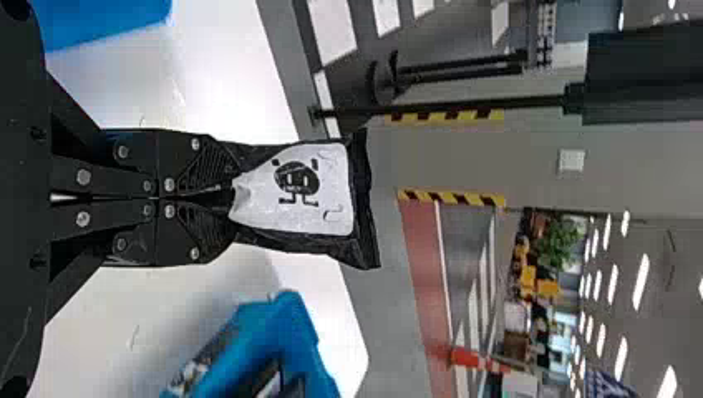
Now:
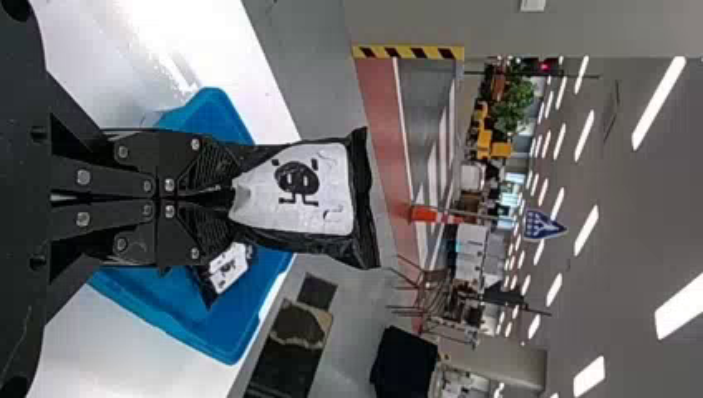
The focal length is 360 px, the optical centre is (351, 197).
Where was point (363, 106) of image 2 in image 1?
[405, 243]
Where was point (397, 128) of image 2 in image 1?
[436, 262]
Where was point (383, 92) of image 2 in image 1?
[424, 228]
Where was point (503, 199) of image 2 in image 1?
[553, 343]
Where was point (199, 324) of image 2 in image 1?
out of view
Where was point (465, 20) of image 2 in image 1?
[504, 173]
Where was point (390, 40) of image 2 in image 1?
[433, 186]
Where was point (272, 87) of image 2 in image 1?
[334, 264]
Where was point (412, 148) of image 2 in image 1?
[451, 283]
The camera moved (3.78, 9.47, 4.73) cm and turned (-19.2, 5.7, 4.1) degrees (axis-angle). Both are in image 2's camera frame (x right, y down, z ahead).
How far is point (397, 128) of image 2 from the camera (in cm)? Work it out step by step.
Match in image 1: (436, 262)
Lens distortion: small
With the camera's turn undone = (436, 262) rotated by (19.2, -5.7, -4.1) degrees = (399, 135)
Disparity in y = 135 − 128 = 7 px, too small to triangulate
Depth ≈ 399.1 cm
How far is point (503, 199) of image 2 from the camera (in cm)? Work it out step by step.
Match in image 1: (553, 343)
Lens distortion: small
With the camera's turn undone = (553, 343) rotated by (19.2, -5.7, -4.1) degrees = (502, 200)
Disparity in x = 502 − 503 = -1 px, too small to triangulate
Depth ≈ 952.9 cm
